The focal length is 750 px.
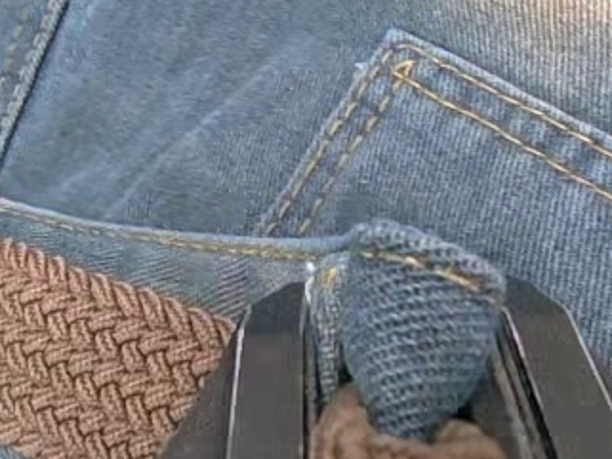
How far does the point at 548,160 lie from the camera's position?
105mm

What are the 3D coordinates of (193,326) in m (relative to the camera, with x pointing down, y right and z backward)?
(0.013, -0.015, -0.102)

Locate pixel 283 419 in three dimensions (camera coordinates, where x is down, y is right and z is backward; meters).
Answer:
(0.017, -0.002, -0.065)

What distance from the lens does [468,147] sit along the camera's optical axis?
0.366ft

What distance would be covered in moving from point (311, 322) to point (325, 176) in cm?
4.5

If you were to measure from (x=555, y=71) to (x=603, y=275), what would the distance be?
33 mm

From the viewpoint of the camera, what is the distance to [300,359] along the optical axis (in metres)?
0.07

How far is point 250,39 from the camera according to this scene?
0.449 feet

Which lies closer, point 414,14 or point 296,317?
point 296,317

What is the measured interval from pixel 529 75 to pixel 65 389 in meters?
0.08

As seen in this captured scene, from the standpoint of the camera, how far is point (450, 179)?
11.1 cm

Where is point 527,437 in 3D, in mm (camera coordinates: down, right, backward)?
(18, 19, -63)

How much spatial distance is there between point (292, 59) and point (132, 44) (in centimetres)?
3.8

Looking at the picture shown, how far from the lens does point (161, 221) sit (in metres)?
0.13

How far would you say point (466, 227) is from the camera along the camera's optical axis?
0.11m

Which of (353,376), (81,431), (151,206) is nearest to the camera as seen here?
(353,376)

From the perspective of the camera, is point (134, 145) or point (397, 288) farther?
point (134, 145)

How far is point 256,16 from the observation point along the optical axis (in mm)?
138

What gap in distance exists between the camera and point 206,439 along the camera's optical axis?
6.5 centimetres

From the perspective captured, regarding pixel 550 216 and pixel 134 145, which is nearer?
pixel 550 216

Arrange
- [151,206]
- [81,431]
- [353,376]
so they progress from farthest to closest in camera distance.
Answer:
[151,206], [81,431], [353,376]

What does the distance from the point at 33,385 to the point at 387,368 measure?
6.0 centimetres
